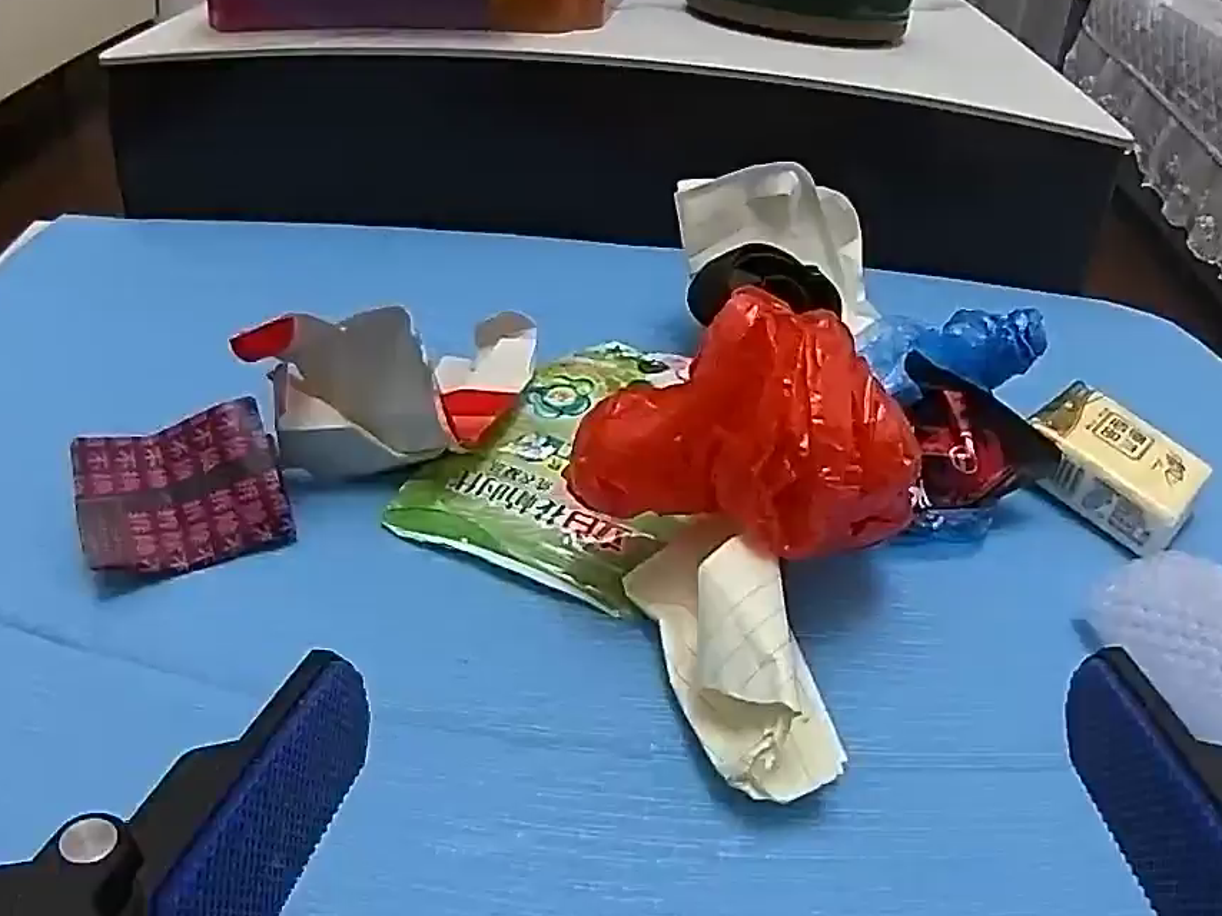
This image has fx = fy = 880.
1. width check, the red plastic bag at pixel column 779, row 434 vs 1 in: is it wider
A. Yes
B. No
A
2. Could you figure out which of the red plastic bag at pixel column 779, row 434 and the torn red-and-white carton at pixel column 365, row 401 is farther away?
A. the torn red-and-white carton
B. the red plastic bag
A
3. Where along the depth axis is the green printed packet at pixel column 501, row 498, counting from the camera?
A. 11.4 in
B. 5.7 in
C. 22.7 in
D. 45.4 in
A
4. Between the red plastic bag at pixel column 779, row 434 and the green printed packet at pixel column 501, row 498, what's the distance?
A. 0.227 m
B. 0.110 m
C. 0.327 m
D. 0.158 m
B
